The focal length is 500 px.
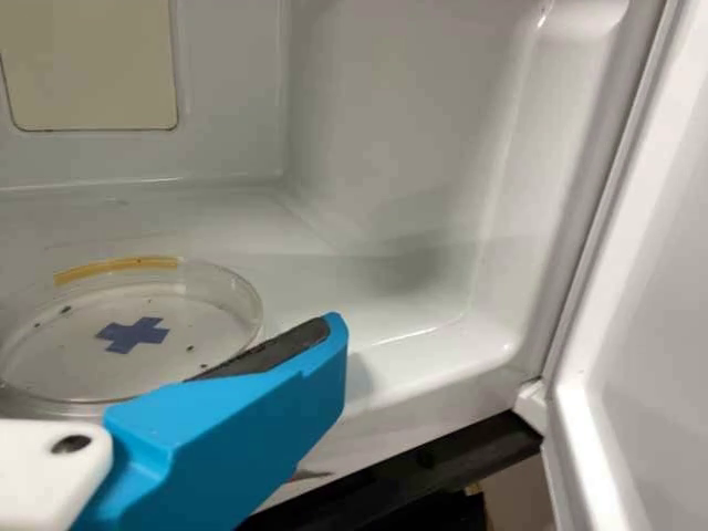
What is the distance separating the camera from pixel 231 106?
34.8 centimetres

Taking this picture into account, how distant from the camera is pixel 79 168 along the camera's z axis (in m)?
0.33

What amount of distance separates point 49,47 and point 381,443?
293 millimetres

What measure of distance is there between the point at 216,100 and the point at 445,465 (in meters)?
0.27

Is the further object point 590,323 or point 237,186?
point 237,186

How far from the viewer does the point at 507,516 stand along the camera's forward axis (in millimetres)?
228

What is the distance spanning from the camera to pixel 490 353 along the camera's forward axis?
211 mm

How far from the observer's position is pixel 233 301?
21.3 centimetres

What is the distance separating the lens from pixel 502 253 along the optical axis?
209 mm

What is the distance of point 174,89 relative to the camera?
1.082 feet

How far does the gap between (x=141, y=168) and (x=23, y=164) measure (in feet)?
0.23

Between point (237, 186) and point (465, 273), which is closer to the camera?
point (465, 273)

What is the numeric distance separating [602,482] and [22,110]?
355 millimetres

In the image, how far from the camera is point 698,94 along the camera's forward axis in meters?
0.14

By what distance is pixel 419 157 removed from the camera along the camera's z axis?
24.3 centimetres

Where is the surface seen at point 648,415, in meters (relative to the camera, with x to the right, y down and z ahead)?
(0.088, 0.045, 0.149)

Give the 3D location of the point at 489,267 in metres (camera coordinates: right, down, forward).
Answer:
(0.059, 0.001, 0.217)

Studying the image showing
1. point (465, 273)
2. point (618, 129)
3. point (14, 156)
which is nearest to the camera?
point (618, 129)

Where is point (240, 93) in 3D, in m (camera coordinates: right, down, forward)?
(-0.078, -0.119, 0.346)

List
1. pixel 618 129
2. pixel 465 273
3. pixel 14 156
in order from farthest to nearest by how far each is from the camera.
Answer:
pixel 14 156 > pixel 465 273 > pixel 618 129

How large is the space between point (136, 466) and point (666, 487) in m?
0.14

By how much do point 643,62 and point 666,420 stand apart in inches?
4.22

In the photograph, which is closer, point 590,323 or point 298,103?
point 590,323
